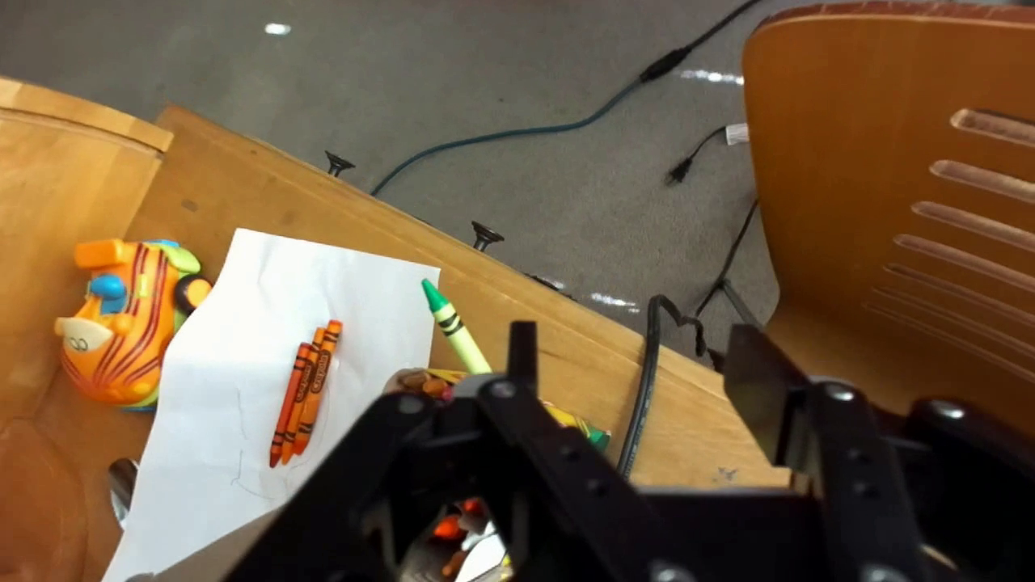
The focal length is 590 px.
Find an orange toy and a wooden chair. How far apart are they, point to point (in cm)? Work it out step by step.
Orange toy: at (126, 331), depth ~ 39.6 cm
Wooden chair: at (841, 202), depth ~ 38.3 cm
Difference in the image plane ~ 47.7 cm
Depth difference = 39.6 - 38.3 = 1.3 cm
Distance = sqrt(difference in the image plane**2 + depth difference**2) = sqrt(47.7**2 + 1.3**2) = 47.7 cm
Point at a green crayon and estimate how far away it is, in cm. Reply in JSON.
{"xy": [459, 331], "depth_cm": 22.8}
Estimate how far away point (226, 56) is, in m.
1.687
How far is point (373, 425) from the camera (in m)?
0.110
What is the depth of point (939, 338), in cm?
46.9
